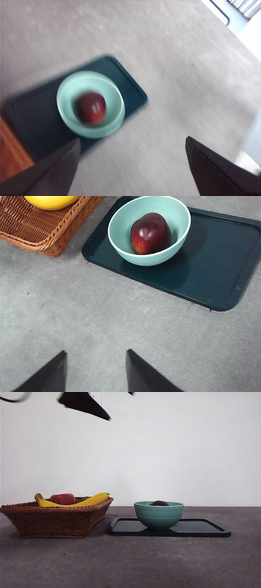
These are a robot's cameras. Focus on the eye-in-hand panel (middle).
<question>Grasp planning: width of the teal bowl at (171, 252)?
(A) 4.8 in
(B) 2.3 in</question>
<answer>A</answer>
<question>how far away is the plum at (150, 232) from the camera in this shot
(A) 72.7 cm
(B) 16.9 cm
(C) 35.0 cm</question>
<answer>C</answer>
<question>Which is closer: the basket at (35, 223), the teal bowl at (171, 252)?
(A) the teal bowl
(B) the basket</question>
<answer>A</answer>
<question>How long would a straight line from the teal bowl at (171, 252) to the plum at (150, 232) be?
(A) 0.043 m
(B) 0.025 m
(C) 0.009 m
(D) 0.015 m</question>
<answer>A</answer>
